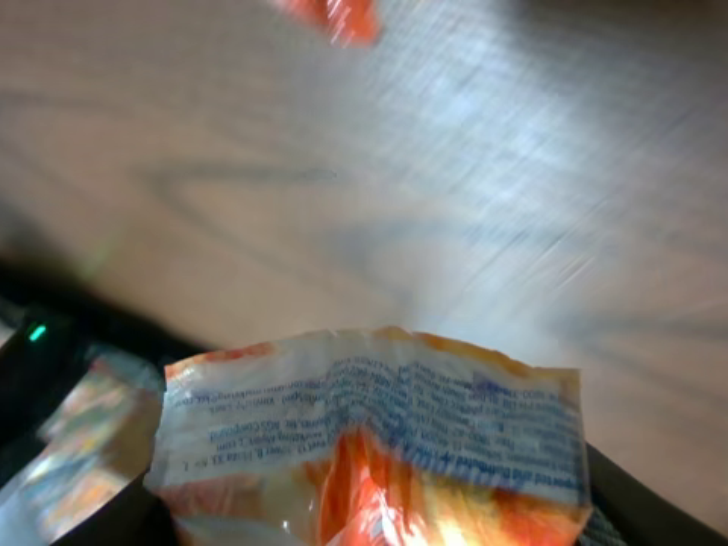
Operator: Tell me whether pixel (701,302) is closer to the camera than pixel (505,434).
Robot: No
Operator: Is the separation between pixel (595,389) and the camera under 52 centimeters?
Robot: Yes
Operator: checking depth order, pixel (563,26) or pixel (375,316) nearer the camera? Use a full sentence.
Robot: Between pixel (375,316) and pixel (563,26), the nearer to the camera turns out to be pixel (563,26).
